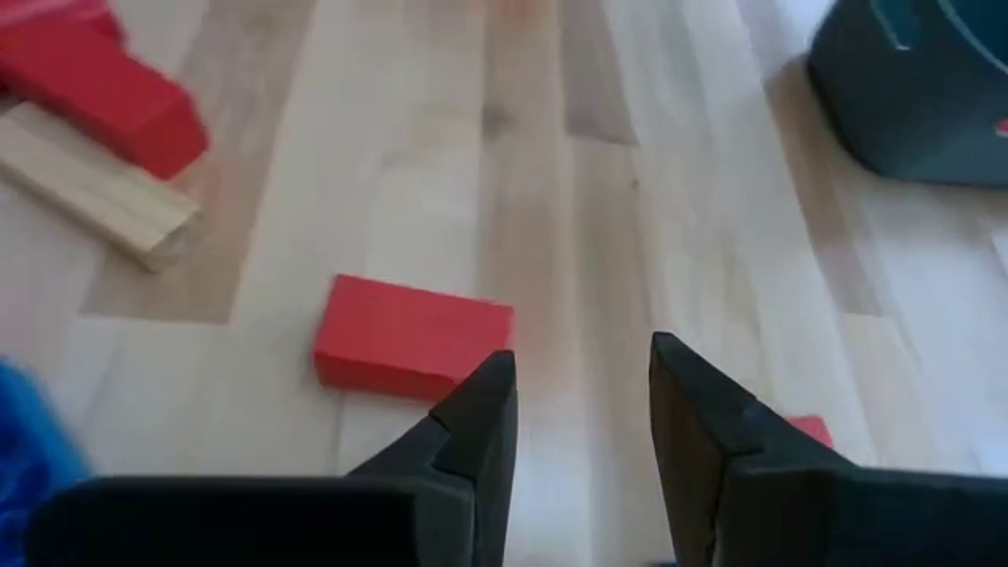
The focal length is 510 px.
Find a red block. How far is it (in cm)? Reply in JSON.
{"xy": [403, 340], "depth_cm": 16.0}
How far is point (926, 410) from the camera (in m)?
0.23
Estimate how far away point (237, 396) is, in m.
0.17
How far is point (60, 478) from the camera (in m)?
0.13
